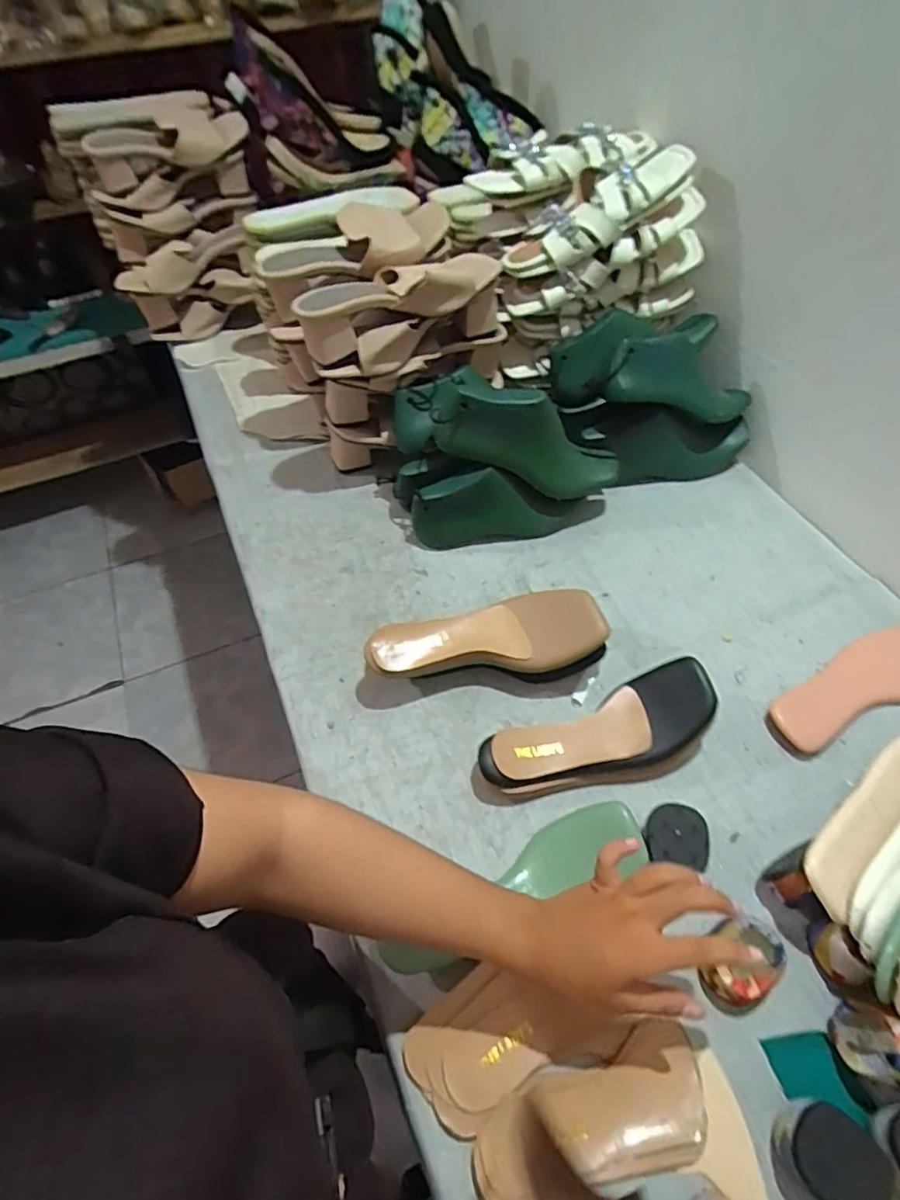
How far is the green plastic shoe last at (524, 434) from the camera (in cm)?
71.5
